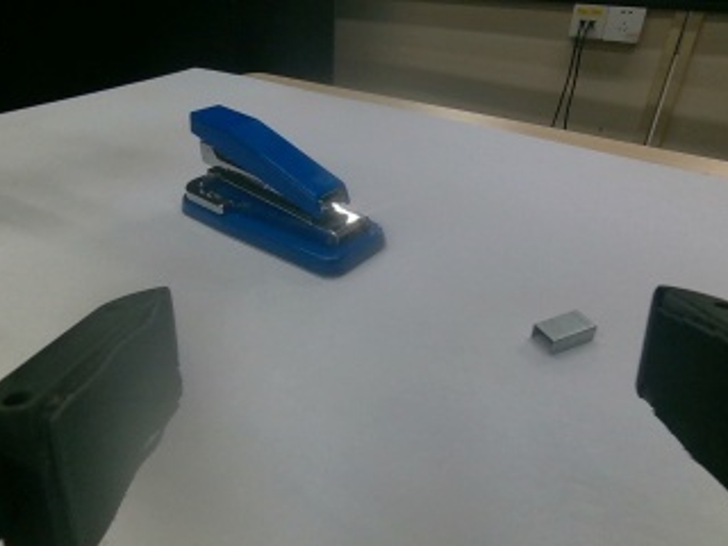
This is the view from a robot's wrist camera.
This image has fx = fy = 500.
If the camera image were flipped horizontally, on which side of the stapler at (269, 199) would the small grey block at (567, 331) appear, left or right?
Left.

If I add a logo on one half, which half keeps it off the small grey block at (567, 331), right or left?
Left.

